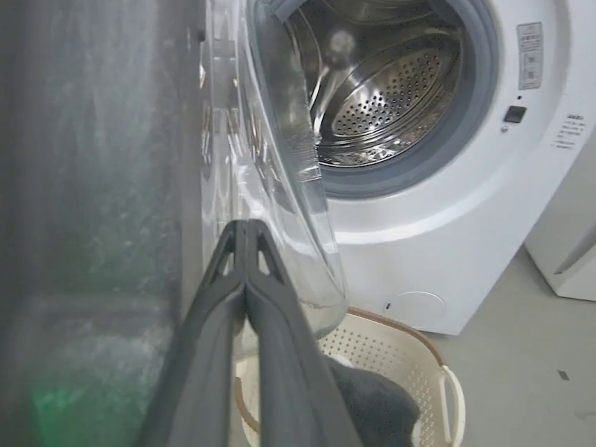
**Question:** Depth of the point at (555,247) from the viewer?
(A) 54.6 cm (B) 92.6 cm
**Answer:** B

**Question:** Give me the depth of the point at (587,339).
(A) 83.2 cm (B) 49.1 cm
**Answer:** A

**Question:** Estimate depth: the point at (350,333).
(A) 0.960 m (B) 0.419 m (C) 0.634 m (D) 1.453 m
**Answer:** C

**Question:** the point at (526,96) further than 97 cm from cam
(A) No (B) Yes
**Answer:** A

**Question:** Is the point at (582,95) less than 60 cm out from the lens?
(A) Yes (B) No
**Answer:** A

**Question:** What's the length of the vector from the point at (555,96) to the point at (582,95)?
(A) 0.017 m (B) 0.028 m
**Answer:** B

